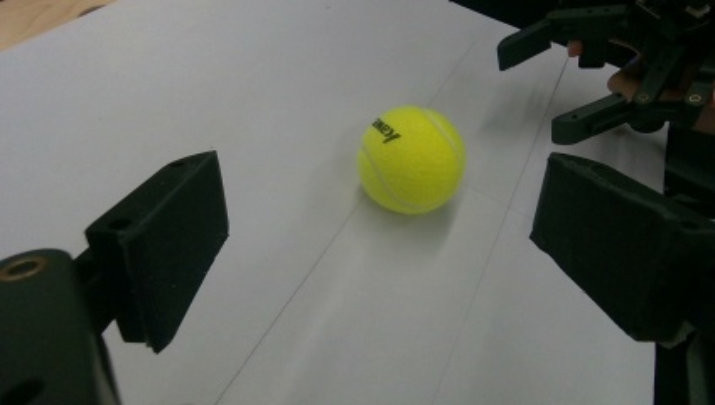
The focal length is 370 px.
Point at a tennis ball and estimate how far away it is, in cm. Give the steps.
Pixel: (413, 161)
Endpoints: (402, 213), (420, 108)
Span in pixels = √((420 - 402)² + (213 - 108)²) = 107 px
True span ≈ 6.3 cm
Depth = focal length · true span / span in pixels = 370 · 6.3 / 107 = 21.8 cm
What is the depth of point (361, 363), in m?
0.191
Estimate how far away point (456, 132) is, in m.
0.217
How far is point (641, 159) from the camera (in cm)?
31.9
